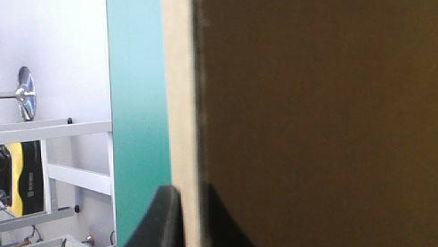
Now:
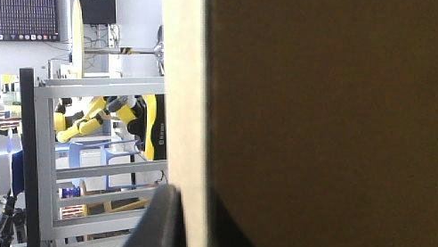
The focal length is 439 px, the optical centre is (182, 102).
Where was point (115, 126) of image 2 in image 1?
out of view
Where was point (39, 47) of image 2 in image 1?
out of view
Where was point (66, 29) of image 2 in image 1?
out of view
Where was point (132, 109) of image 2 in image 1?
out of view
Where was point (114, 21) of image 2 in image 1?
out of view
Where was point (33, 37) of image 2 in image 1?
out of view
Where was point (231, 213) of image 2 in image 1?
moved
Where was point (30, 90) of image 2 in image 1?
out of view
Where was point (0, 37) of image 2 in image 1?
out of view
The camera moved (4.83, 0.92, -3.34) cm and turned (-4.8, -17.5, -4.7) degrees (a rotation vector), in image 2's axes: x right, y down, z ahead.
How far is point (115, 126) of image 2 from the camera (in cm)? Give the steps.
Match in image 1: out of view, so can't triangulate
Depth ≈ 494.7 cm
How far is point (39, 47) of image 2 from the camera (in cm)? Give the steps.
Match in image 1: out of view, so can't triangulate
Depth ≈ 509.7 cm
